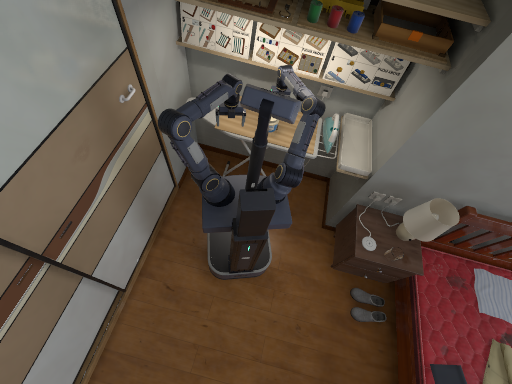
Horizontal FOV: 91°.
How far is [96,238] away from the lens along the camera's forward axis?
129.4cm

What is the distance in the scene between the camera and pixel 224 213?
127.8 centimetres

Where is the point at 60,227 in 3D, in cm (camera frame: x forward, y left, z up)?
(102.5, 80.3, -14.6)

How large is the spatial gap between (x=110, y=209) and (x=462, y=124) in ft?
5.798

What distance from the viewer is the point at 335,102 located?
1.766 meters

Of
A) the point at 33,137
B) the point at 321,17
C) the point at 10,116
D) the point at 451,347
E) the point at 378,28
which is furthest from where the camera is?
the point at 451,347

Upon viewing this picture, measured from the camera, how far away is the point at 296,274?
2079mm

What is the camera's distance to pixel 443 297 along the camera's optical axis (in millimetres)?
1740

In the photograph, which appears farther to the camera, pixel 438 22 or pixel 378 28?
pixel 438 22

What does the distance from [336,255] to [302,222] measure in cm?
45.0

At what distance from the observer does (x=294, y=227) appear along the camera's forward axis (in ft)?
7.485

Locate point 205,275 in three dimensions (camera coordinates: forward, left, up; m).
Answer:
(1.991, 0.403, -0.667)

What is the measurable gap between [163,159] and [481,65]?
5.878ft

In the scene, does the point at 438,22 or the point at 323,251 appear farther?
the point at 323,251

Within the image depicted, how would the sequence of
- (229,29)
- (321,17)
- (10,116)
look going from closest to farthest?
(10,116), (321,17), (229,29)

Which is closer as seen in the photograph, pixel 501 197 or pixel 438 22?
pixel 438 22

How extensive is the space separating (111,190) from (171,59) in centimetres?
87.7

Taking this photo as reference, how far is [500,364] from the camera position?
1.566 metres

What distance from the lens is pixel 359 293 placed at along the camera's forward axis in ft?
6.597

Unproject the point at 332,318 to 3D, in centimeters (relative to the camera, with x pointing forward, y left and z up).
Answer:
(194.7, -59.7, -98.8)

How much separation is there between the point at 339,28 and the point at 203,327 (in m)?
1.995

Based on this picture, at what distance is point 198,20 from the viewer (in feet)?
4.691

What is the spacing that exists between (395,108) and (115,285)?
2.079m
